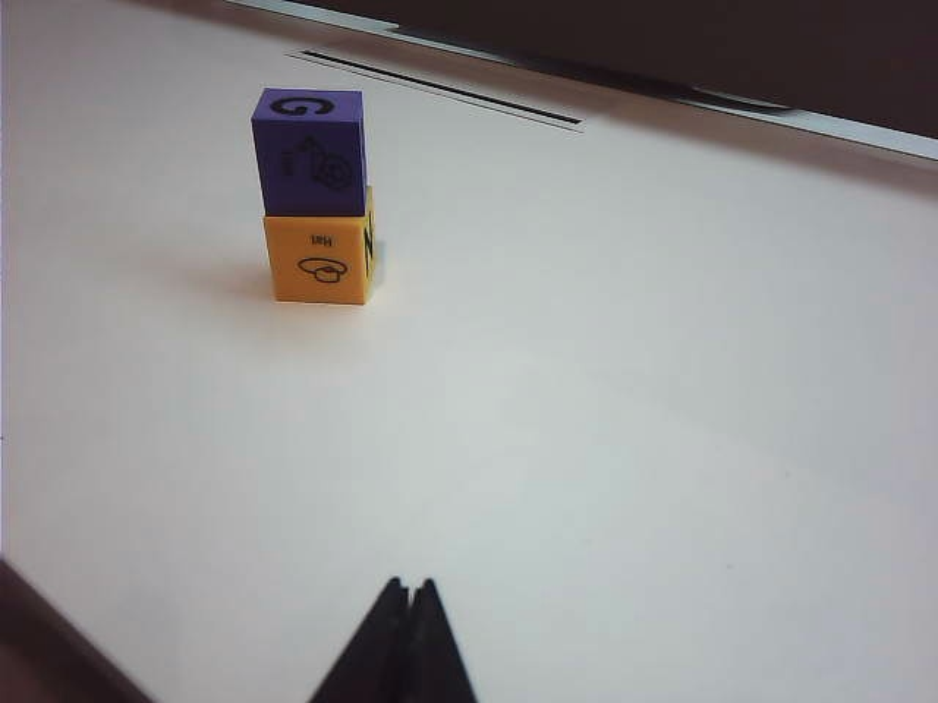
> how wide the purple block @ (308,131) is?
0.052 meters
